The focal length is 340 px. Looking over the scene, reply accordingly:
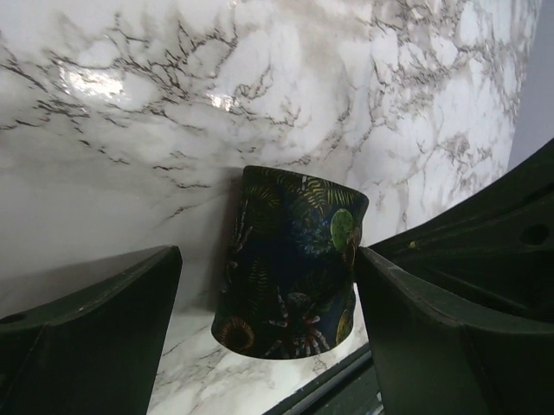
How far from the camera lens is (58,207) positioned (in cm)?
11.7

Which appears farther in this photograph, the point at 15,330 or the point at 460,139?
the point at 460,139

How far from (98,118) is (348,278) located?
11.8 cm

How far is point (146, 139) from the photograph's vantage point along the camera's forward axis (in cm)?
13.4

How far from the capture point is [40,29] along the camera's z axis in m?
0.104

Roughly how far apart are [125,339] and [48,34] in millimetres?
97

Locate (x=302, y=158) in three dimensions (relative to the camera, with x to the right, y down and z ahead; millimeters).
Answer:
(14, -32, 207)

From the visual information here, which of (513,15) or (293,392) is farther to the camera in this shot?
(513,15)

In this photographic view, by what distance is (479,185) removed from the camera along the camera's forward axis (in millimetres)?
538

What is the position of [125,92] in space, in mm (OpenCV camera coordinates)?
(-57, -45, 125)

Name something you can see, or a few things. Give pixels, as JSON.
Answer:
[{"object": "tie roll", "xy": [291, 264]}]

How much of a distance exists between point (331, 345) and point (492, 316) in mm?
84

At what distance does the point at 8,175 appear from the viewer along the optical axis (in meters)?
0.105

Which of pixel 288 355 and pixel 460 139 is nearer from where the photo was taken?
pixel 288 355

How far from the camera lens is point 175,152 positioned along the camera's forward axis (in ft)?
0.475

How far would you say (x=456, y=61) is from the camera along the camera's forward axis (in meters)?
0.363

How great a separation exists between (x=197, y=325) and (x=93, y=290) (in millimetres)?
86

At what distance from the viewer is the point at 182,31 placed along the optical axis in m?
0.136
